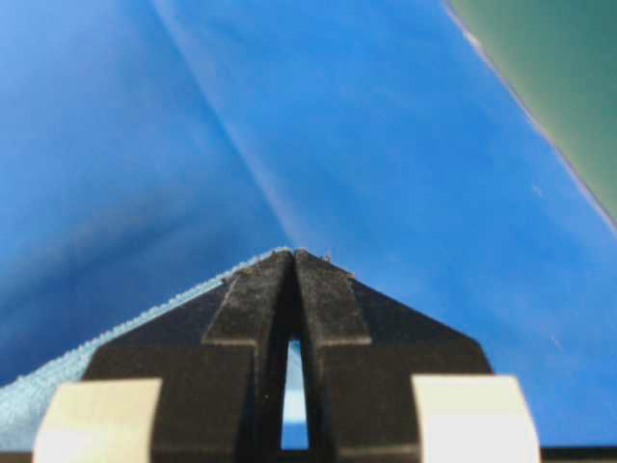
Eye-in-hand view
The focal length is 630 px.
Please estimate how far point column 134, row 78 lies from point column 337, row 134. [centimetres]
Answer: Somewhere around 12.2 centimetres.
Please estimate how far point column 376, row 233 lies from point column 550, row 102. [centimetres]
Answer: Somewhere around 14.8 centimetres.
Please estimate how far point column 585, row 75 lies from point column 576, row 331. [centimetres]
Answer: Somewhere around 17.0 centimetres.
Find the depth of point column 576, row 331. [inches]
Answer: 13.4 inches, roughly.
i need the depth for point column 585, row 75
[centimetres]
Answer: The camera is 40.2 centimetres from point column 585, row 75.
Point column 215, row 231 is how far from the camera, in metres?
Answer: About 0.335 metres from the camera.
